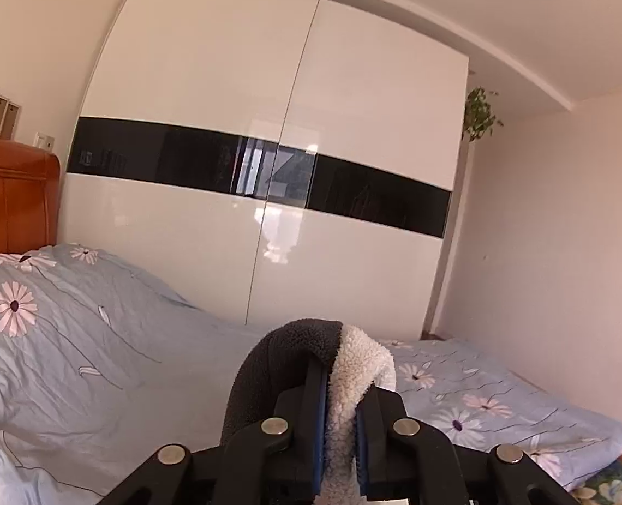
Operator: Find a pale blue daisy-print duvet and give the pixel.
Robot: (55, 368)
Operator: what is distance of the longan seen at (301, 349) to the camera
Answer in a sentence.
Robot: There isn't a longan in this view.
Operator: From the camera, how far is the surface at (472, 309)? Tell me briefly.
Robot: 9.2 ft.
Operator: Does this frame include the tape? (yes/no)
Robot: no
